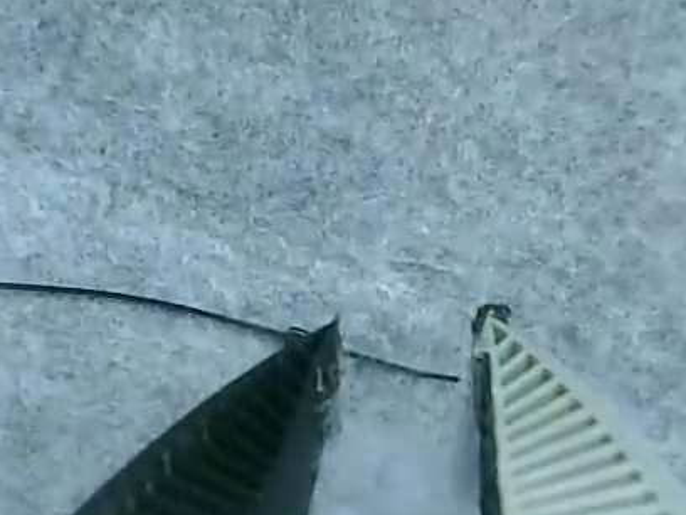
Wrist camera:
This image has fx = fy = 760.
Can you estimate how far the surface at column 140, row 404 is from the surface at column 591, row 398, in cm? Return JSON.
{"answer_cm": 9.9}
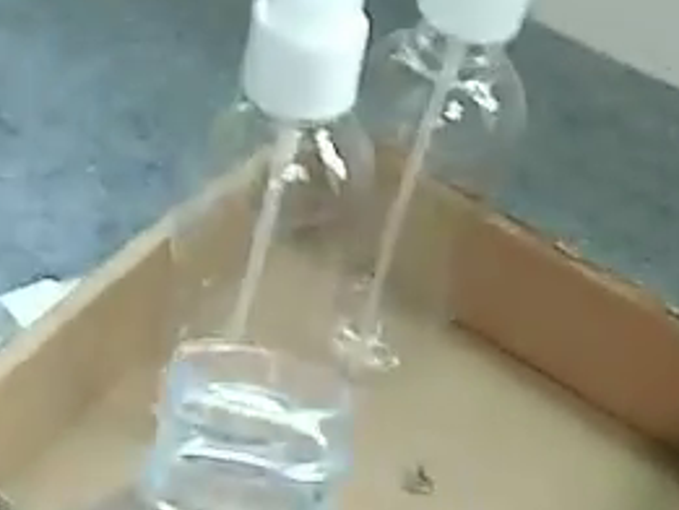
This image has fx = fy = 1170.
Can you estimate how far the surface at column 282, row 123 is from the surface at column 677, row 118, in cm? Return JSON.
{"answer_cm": 25.0}
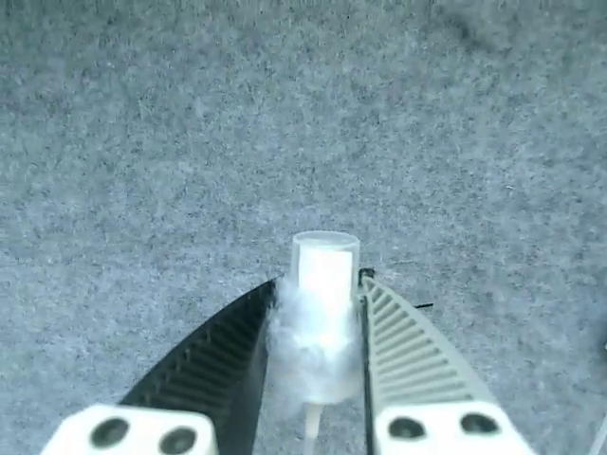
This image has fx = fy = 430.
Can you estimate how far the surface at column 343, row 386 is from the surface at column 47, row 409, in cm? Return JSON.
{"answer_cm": 22.4}
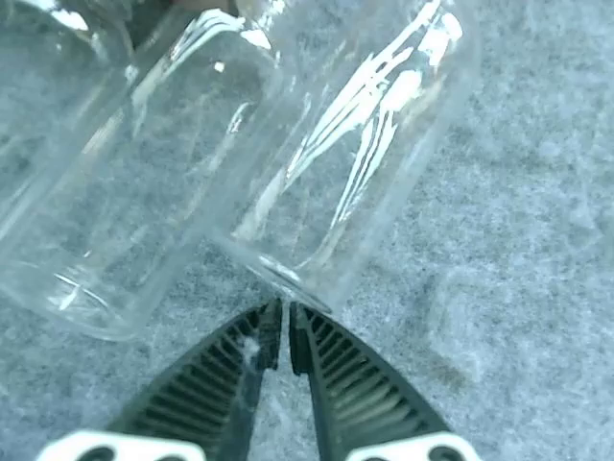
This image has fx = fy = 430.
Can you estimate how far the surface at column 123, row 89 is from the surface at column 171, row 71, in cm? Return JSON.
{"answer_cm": 1.6}
